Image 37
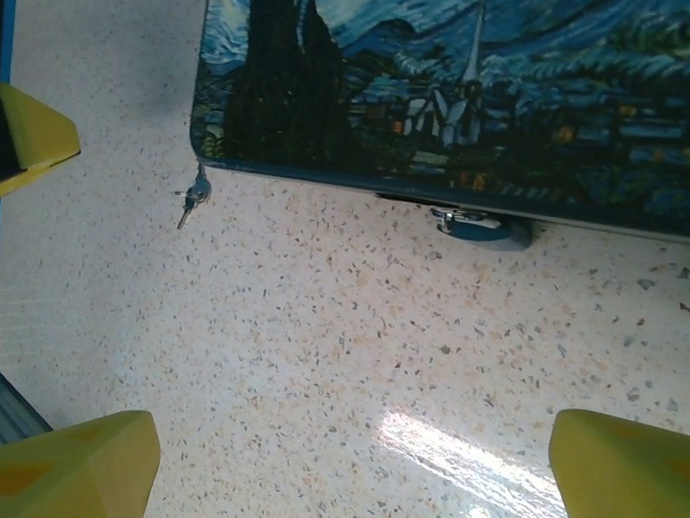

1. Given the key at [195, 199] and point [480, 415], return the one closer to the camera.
Weighing the key at [195, 199] against point [480, 415] for camera distance, the nearer is point [480, 415].
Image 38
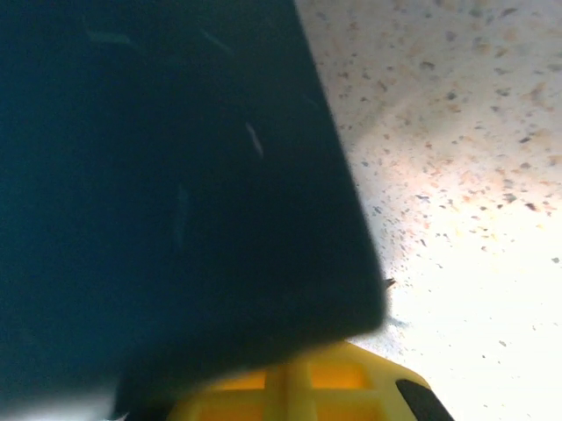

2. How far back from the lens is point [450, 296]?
Point [450, 296] lies at roughly 14.9 centimetres from the camera.
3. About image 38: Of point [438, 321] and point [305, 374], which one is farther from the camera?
Between point [305, 374] and point [438, 321], the one lying at greater depth is point [438, 321].
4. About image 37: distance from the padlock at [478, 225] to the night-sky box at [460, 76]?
The night-sky box at [460, 76] lies at a distance from the padlock at [478, 225] of about 5.4 centimetres.
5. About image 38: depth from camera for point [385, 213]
Seen from the camera, point [385, 213] lies at a depth of 16.2 centimetres.
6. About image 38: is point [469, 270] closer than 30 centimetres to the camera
Yes
